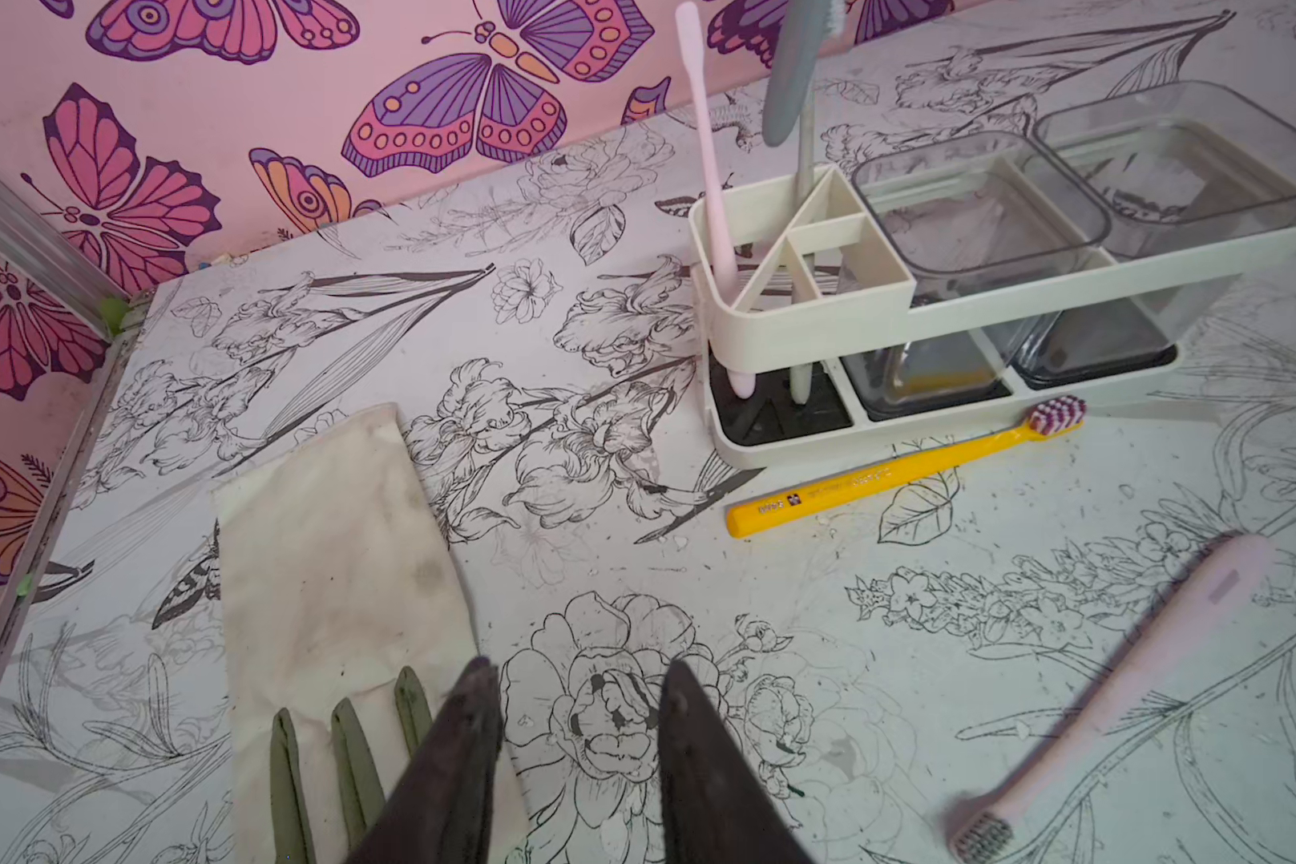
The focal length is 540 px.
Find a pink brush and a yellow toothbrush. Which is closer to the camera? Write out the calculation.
Pink brush: pixel (704, 146), depth ≈ 23.9 cm
Yellow toothbrush: pixel (892, 476), depth ≈ 27.2 cm
Depths: 23.9 < 27.2
Closer to the camera: pink brush
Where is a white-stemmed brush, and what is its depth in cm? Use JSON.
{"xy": [806, 153], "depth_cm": 25.0}
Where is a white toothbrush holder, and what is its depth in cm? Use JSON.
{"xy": [1083, 280], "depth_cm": 20.7}
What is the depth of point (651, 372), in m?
0.347
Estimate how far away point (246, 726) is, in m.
0.267
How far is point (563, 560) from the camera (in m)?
0.289
